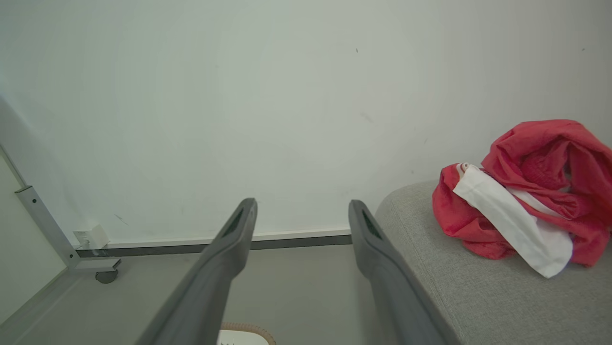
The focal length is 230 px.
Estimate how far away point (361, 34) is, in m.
0.541
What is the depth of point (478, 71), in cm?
55.2
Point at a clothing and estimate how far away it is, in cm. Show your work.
Position in the image: (526, 191)
Endpoints: (522, 122), (522, 258)
Size in pixels = 258 - 122 = 136 px
Physical size ~ 14.6 cm
Depth = focal length * physical size / size in pixels = 230 * 14.6 / 136 = 24.7 cm
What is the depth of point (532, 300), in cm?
20.9
